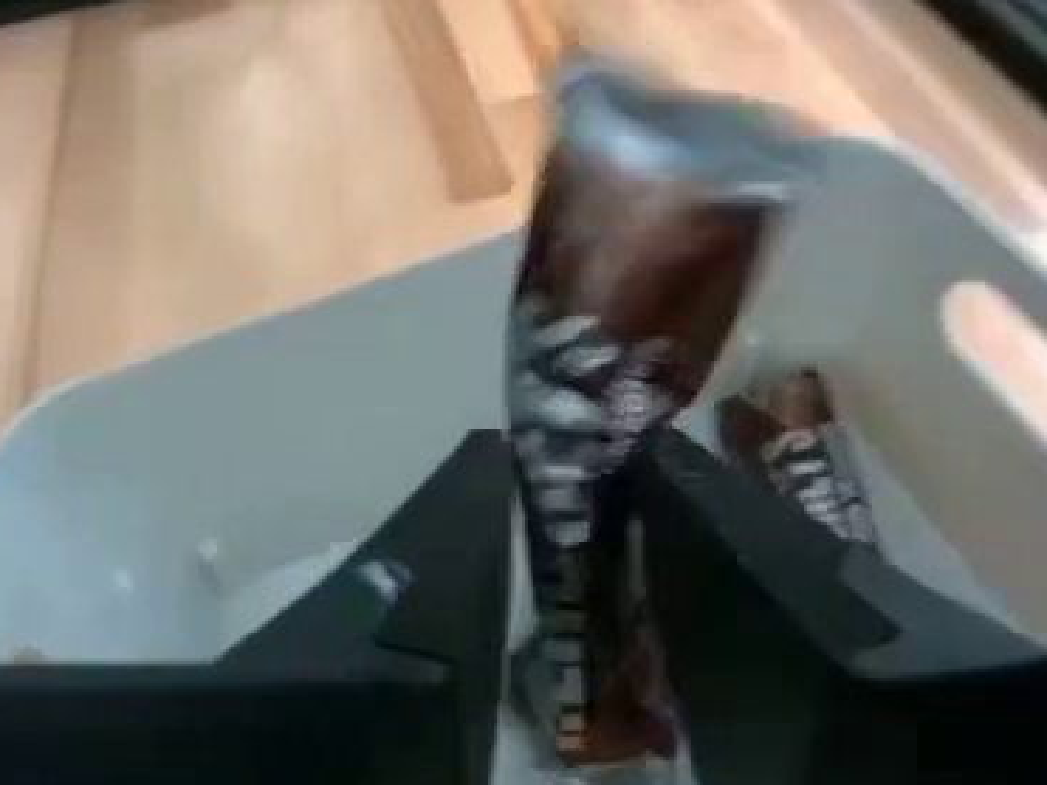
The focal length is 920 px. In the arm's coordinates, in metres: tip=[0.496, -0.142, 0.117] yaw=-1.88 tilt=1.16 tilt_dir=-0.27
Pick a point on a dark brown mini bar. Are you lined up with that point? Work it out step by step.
Dark brown mini bar: pixel (602, 424)
Spot straight below the gripper: (594, 476)
Error right in the picture ≈ 0.001 m
Error up in the picture ≈ -0.005 m, after correcting for the viewing angle (in raw pixels, the point is above the landing spot)
Picture right, in the arm's axes = (cos(yaw), sin(yaw)) = (cos(-1.88), sin(-1.88)) = (-0.304, -0.953)
Picture up, in the arm's axes = (-sin(yaw), cos(yaw)) = (0.953, -0.304)
Move = error right × picture right + error up × picture up = 0.001 × (-0.304, -0.953) + (-0.005) × (0.953, -0.304) = (-0.005, 0.001) m
New position = tip + move = (0.496, -0.142) + (-0.005, 0.001) = (0.491, -0.141) m
Length of the move = √((-0.005)² + 0.001²) = 0.005 m
Lined up (within 0.02 m)? 0.005 < 0.02, so yes
